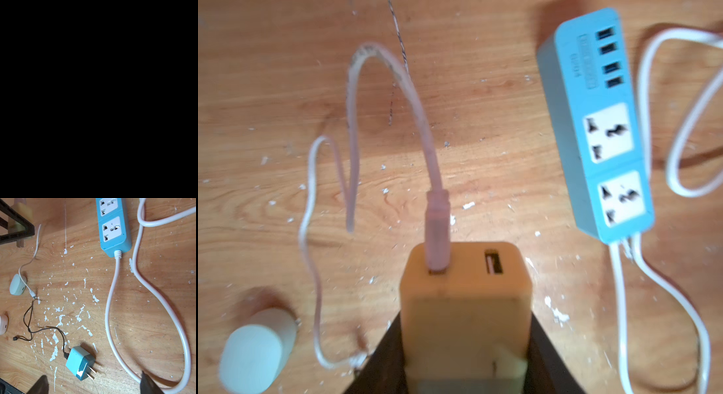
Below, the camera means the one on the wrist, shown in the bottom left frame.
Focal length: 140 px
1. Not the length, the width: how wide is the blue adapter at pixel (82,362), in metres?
About 0.052 metres
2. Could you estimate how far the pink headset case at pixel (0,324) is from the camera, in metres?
About 0.419 metres
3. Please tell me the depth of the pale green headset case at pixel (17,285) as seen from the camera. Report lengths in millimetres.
About 392 millimetres
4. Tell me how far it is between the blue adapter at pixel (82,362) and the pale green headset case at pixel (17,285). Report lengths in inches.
About 11.2 inches
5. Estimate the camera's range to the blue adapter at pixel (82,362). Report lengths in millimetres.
About 249 millimetres
